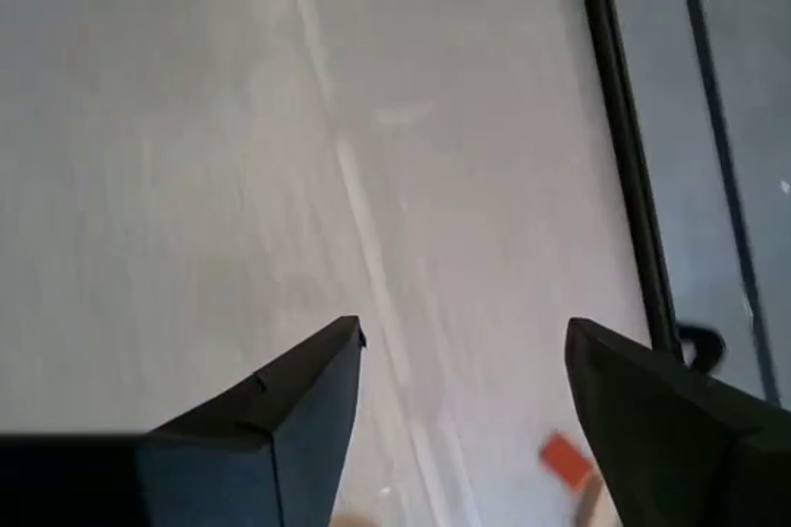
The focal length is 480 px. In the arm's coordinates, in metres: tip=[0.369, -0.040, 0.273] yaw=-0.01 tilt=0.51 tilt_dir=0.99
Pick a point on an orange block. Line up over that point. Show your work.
Orange block: pixel (561, 456)
Going straight down, the gripper lands at: (326, 308)
Offset right in the image ≈ 0.217 m
Offset up in the image ≈ -0.139 m
Image right, in the arm's axes = (cos(yaw), sin(yaw)) = (cos(-0.01), sin(-0.01)) = (1.000, -0.010)
Image up, in the arm's axes = (-sin(yaw), cos(yaw)) = (0.010, 1.000)
Move = offset right × image right + offset up × image up = 0.217 × (1.000, -0.010) + (-0.139) × (0.010, 1.000) = (0.216, -0.141) m
Goal = tip + move = (0.369, -0.040) + (0.216, -0.141) = (0.585, -0.181) m
Distance to move = √(0.216² + (-0.141)²) = 0.258 m
Lined up to begin with (within 0.02 m)? 0.258 ≥ 0.02, so no
